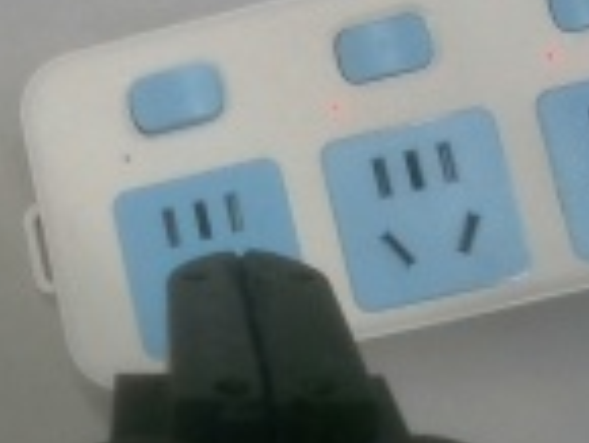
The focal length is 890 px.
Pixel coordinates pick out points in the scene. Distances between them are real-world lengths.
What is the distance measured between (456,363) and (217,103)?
8.0 centimetres

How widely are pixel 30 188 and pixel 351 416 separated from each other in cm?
14.1

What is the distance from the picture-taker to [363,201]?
6.90 inches

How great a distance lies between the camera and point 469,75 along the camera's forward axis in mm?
179

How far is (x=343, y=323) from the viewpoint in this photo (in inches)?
3.84

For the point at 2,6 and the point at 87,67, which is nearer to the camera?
the point at 87,67

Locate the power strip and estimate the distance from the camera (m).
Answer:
[481, 99], 0.179 m

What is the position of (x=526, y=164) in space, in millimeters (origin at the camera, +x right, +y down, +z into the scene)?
(43, -11, 177)

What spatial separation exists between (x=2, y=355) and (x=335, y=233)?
8.4 centimetres

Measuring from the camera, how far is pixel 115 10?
8.20 inches

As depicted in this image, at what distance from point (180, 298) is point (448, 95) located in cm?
9.0

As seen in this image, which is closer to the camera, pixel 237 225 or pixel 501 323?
pixel 237 225

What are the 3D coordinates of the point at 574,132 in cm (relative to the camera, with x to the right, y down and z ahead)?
(5.2, -1.7, 17.9)

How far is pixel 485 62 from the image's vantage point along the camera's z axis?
0.589ft

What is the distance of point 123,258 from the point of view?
6.81 inches

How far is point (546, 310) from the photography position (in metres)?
0.204

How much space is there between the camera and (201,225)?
6.85 inches
